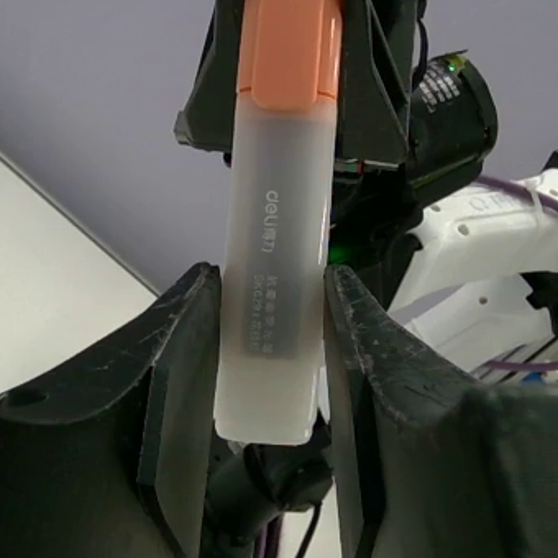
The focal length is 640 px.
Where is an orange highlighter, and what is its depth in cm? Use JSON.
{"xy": [271, 311], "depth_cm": 14.4}
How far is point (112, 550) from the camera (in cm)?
6.6
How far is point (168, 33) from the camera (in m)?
0.734
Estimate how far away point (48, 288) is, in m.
0.618
